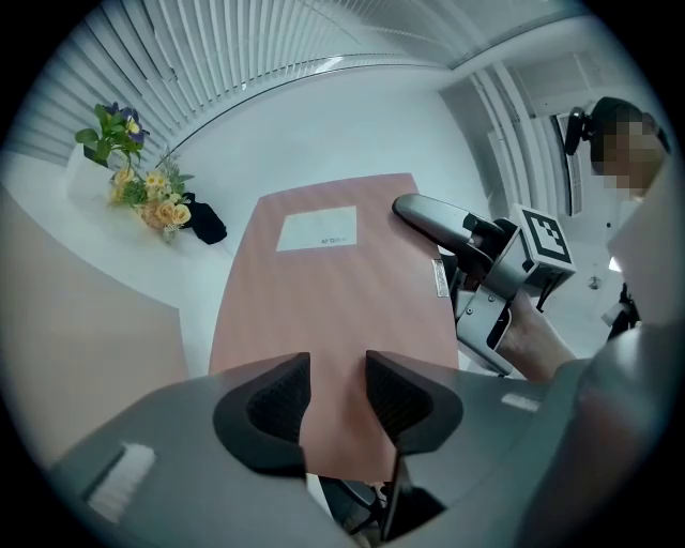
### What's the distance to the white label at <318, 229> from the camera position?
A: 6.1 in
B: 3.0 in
A

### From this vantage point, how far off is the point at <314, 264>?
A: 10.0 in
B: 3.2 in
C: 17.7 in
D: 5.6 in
D

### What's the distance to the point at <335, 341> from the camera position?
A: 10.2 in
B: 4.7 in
B

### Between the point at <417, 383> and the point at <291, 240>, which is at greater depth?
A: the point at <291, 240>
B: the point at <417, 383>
A

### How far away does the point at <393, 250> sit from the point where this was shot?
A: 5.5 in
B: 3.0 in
A

